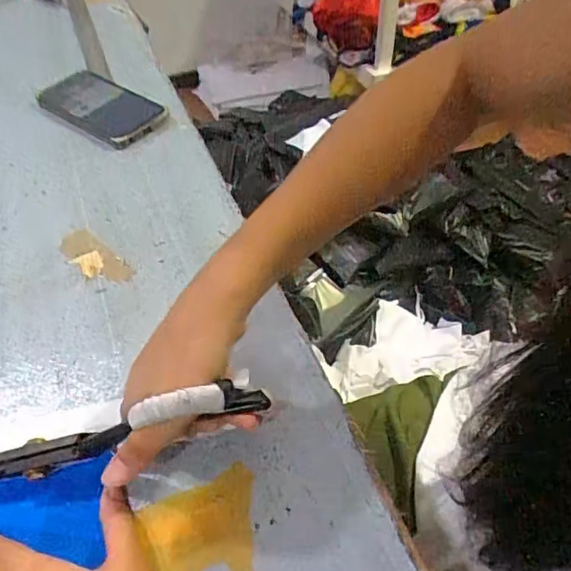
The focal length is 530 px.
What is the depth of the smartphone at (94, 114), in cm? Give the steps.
Edge pixels: (54, 83), (148, 133)
Physical span across the line of sight ≈ 13.0 cm
Span in the image = sqrt((148 - 54)^2 + (133 - 83)^2) = 106 px
Depth = focal length * physical span / span in the image = 530 * 13.0 / 106 = 65.0 cm
